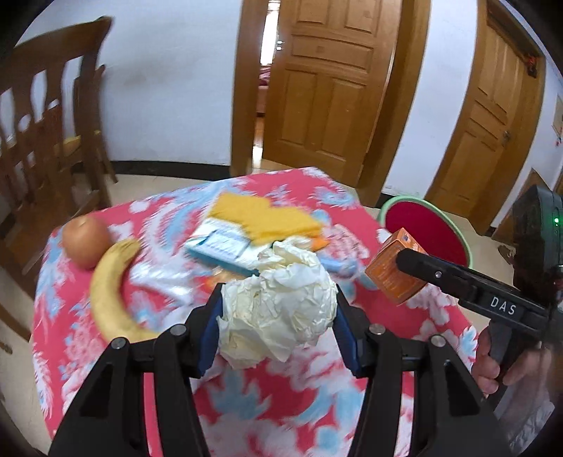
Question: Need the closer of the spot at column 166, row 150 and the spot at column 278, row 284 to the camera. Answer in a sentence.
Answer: The spot at column 278, row 284 is nearer the lens.

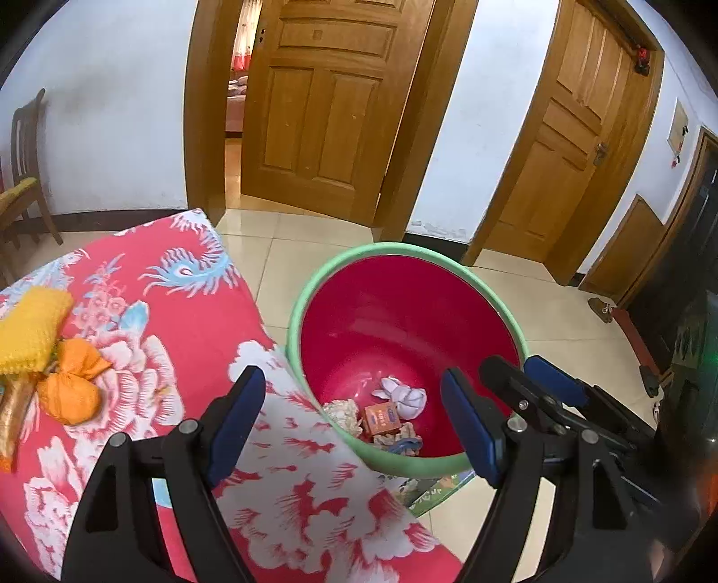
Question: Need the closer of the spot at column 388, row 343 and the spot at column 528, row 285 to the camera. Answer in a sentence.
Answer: The spot at column 388, row 343 is nearer the lens.

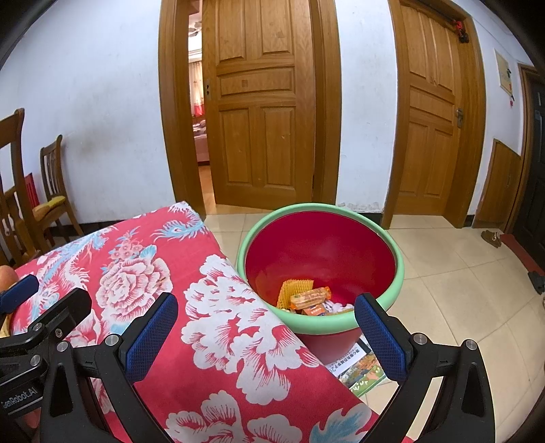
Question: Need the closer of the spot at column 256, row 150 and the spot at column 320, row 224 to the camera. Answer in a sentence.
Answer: The spot at column 320, row 224 is nearer the lens.

